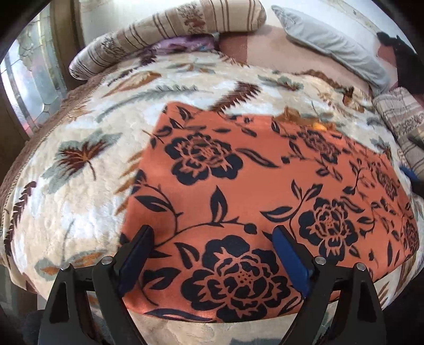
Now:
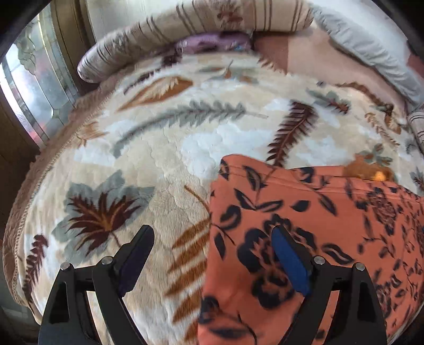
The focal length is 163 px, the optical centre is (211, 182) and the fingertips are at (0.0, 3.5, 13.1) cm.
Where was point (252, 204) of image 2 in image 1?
[180, 126]
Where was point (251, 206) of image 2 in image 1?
[179, 127]
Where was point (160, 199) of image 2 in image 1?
[125, 138]
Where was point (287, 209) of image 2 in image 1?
[209, 130]
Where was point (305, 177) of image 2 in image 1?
[230, 117]
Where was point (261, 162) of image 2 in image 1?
[193, 107]
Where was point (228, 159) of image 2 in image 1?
[168, 104]
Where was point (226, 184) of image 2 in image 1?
[164, 116]
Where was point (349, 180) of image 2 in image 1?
[278, 122]
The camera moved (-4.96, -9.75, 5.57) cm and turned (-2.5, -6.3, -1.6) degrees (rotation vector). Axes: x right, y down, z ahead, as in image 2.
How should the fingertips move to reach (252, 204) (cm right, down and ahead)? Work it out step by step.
In image 1: (180, 126)
Lens distortion: small
Corrected for the turn = (180, 126) rotated by (2.5, 6.3, 1.6) degrees = (200, 118)
Shift in y = 118 − 204 = -86 px
Pixels from centre = 118 − 182 = -64 px
Depth = (focal length × move down − pixels from centre × move ahead) ÷ shift = (163 × (-9.75) − (-64) × 5.57) ÷ (-86) = (-1589.25 − (-356.48)) ÷ (-86) = -1232.77 ÷ (-86) = 14.3 cm
Right of the camera = (x − centre x) × depth ÷ focal length = (252 − 211) × 14.3 ÷ 163 = 3.6 cm
Down from the camera = (y − centre y) × depth ÷ focal length = (204 − 182) × 14.3 ÷ 163 = 1.9 cm
Offset = (right, down, depth) − fingertips = (3.6, 1.9, 14.3) − (0.0, 3.5, 13.1) = (3.6, -1.6, 1.2) cm
Would the fingertips close on that exact spot? no
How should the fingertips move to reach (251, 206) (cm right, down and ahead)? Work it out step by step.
In image 1: (179, 127)
Lens distortion: small
Corrected for the turn = (179, 127) rotated by (2.5, 6.3, 1.6) degrees = (199, 119)
Shift in y = 119 − 206 = -87 px
Pixels from centre = 119 − 182 = -63 px
Depth = (focal length × move down − pixels from centre × move ahead) ÷ shift = (163 × (-9.75) − (-63) × 5.57) ÷ (-87) = (-1589.25 − (-350.91)) ÷ (-87) = -1238.34 ÷ (-87) = 14.2 cm
Right of the camera = (x − centre x) × depth ÷ focal length = (251 − 211) × 14.2 ÷ 163 = 3.5 cm
Down from the camera = (y − centre y) × depth ÷ focal length = (206 − 182) × 14.2 ÷ 163 = 2.1 cm
Offset = (right, down, depth) − fingertips = (3.5, 2.1, 14.2) − (0.0, 3.5, 13.1) = (3.5, -1.4, 1.1) cm
Would the fingertips close on that exact spot? maybe
